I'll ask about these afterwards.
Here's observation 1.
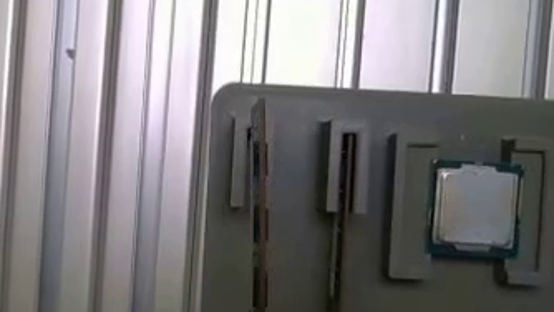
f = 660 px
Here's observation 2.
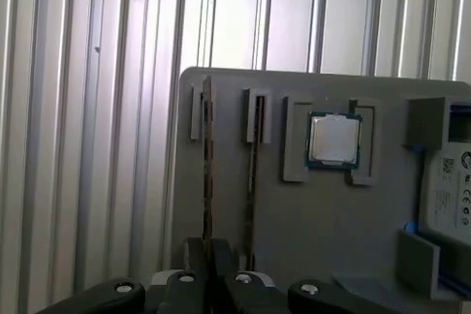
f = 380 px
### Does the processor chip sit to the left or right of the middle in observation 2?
right

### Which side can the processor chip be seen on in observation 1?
right

